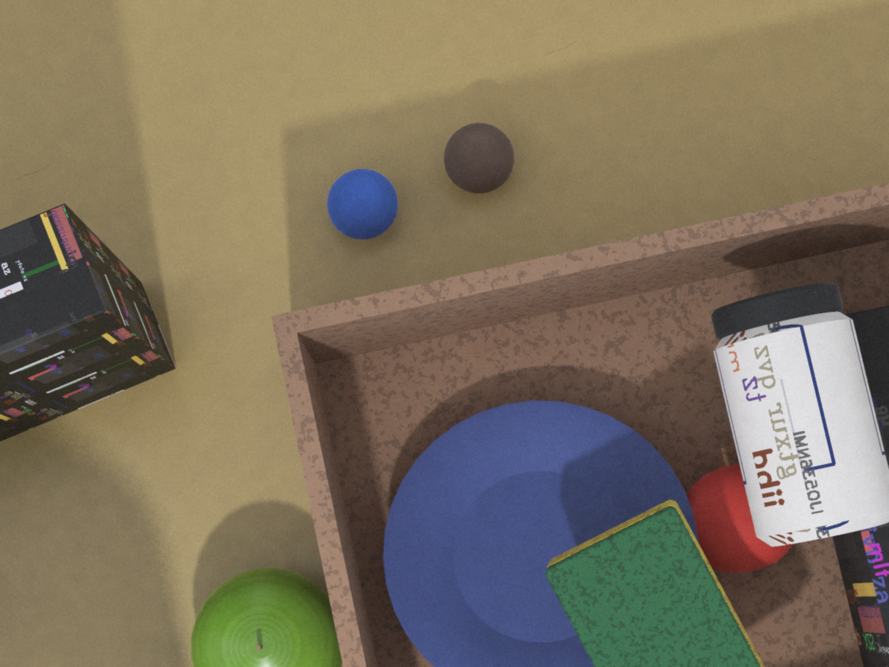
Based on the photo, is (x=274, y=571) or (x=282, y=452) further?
(x=282, y=452)

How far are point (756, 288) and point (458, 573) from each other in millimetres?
235

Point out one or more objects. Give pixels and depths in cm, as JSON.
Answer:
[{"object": "jar", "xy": [801, 415], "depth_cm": 85.1}, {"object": "ball", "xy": [362, 204], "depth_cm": 96.7}]

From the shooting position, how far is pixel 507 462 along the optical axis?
0.958 metres

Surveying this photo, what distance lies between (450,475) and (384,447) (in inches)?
1.95

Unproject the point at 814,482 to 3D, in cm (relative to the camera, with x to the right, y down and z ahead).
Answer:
(17.9, 7.2, 84.7)

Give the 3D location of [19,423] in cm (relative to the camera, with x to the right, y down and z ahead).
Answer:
(-23.2, 4.9, 96.0)

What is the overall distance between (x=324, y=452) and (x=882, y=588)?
0.965 feet

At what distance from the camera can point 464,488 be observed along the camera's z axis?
3.129 ft

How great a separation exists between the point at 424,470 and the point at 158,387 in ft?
0.533

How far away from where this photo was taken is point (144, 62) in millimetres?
1021

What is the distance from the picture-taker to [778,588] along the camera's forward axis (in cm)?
97.0

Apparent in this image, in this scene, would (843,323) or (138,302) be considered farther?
(138,302)

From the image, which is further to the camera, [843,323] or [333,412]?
[333,412]

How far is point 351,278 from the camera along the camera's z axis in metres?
1.001

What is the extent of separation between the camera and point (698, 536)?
92.8 centimetres

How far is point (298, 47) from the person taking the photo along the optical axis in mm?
1022

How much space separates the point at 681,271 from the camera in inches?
37.37
